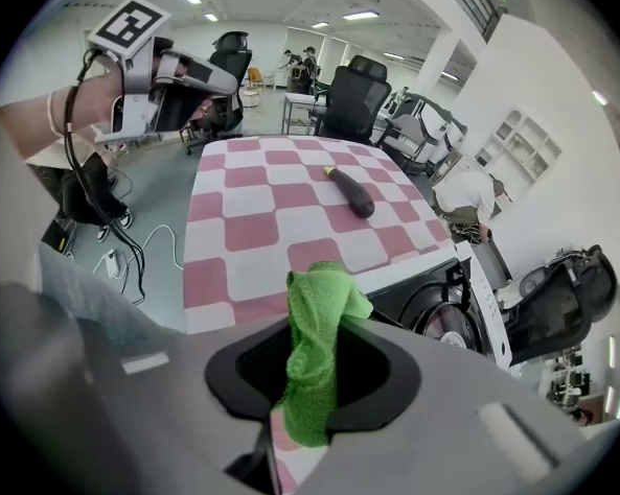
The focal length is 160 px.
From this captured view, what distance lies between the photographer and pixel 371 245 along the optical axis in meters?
0.27

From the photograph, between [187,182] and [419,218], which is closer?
[419,218]

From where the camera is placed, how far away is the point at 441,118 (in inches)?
48.37

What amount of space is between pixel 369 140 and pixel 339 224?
146.2cm

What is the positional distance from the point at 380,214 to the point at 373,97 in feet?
4.83

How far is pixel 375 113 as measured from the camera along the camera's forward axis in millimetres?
1079

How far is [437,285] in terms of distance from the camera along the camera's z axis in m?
0.16

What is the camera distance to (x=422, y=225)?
1.111 ft

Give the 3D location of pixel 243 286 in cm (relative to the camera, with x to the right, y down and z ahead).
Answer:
(-8.8, 5.2, 19.8)

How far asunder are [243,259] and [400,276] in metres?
0.20

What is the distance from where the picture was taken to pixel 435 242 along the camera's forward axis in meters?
0.32

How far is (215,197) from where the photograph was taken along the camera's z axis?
0.838 feet

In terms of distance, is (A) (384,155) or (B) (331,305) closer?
(B) (331,305)

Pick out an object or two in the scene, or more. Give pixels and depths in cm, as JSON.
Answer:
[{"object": "cloth", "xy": [317, 313], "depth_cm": 7.7}, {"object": "stove", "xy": [444, 313], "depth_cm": 14.2}]

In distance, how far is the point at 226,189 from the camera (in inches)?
10.57

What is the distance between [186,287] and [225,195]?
0.555ft

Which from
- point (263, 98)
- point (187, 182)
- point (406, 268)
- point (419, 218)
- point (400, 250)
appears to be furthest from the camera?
point (263, 98)

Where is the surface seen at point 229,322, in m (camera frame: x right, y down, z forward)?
(-0.099, 0.092, 0.174)
